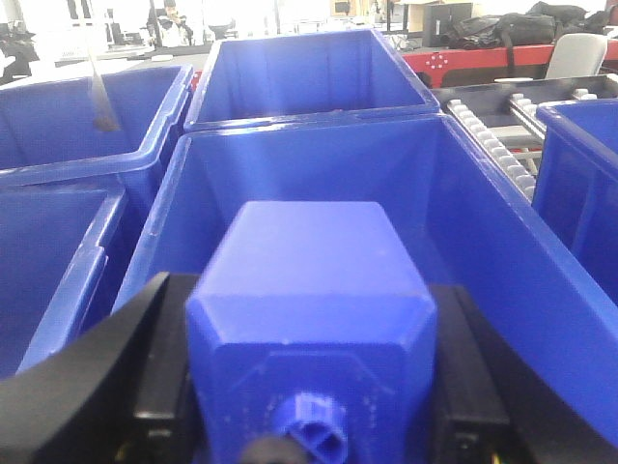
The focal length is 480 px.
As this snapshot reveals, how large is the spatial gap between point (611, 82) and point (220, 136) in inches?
36.15

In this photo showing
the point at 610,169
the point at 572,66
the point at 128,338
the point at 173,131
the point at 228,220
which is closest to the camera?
the point at 128,338

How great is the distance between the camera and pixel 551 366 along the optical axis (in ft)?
1.25

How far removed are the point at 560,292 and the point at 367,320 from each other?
34.9 centimetres

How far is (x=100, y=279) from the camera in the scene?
0.42 metres

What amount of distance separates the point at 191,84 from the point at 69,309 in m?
0.50

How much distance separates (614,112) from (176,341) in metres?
0.72

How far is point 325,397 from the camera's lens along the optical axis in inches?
2.88

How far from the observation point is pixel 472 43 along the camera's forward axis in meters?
2.41

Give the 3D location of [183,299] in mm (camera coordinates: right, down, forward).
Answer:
(-25, 19, 105)

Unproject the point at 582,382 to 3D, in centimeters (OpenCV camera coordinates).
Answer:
(20.4, 12.3, 34.3)

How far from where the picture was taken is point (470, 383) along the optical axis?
0.254 feet

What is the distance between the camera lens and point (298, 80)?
1.02 meters

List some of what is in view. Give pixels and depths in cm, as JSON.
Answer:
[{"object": "open blue bin", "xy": [319, 163], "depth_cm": 63.4}]

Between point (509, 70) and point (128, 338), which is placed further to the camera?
point (509, 70)

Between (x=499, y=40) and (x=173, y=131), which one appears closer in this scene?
(x=173, y=131)

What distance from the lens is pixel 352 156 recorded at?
63.0cm

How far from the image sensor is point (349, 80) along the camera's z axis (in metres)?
1.03
